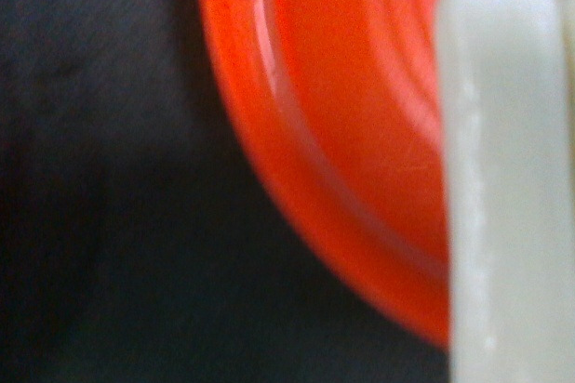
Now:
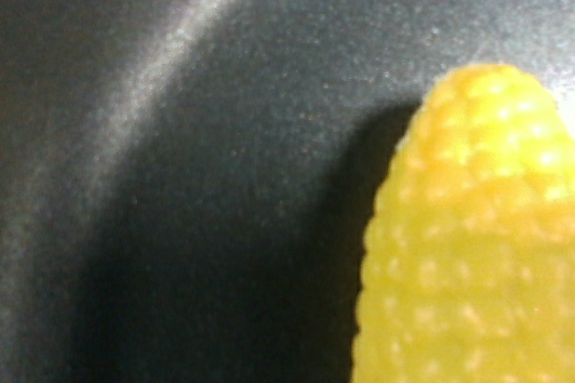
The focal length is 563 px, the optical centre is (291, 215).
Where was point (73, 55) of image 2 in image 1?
out of view
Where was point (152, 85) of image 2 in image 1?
out of view
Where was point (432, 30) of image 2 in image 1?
out of view
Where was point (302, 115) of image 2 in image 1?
out of view
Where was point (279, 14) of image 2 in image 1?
out of view
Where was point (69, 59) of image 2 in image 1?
out of view
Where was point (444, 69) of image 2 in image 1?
out of view
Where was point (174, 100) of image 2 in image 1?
out of view
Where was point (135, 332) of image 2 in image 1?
out of view
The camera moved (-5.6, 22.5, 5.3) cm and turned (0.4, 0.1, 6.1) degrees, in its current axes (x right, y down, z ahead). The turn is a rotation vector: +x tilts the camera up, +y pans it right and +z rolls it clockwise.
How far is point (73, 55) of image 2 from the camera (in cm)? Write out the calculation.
Same point in image 1: out of view, so can't triangulate
Depth by eye ≈ 7.7 cm
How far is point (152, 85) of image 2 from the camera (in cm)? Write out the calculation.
Same point in image 1: out of view, so can't triangulate
Depth by eye ≈ 8.5 cm
